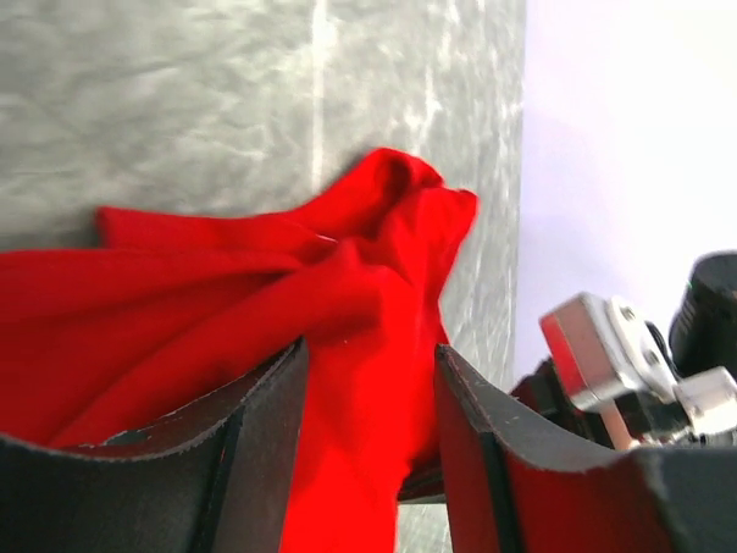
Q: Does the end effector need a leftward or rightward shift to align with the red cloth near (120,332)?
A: left
